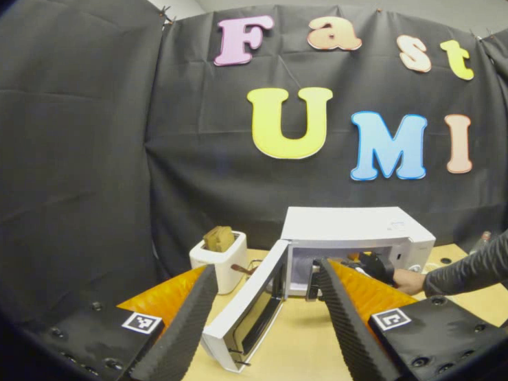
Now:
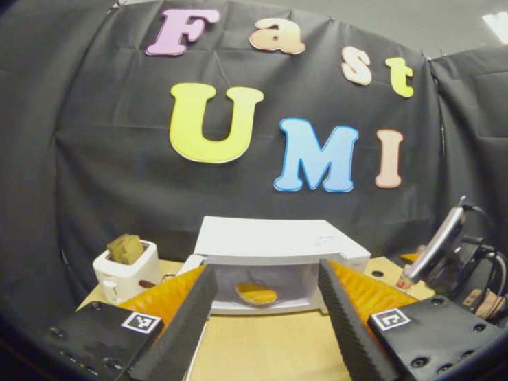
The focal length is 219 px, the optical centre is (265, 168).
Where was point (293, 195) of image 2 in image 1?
[369, 184]
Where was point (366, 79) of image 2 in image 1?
[426, 66]
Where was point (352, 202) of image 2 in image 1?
[426, 189]
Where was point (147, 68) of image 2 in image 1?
[220, 78]
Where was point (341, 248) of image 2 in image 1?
[410, 233]
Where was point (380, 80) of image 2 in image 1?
[440, 65]
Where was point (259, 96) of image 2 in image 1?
[329, 94]
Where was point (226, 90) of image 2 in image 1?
[297, 92]
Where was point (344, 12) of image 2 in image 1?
[388, 0]
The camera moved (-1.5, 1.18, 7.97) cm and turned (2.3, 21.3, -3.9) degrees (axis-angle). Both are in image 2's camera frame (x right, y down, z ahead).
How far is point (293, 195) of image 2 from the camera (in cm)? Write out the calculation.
Match in image 1: (369, 184)
Lens distortion: too large to triangulate
Depth by eye ~ 86.6 cm
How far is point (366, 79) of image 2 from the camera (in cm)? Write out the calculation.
Match in image 1: (426, 66)
Lens distortion: too large to triangulate
Depth by eye ~ 94.8 cm
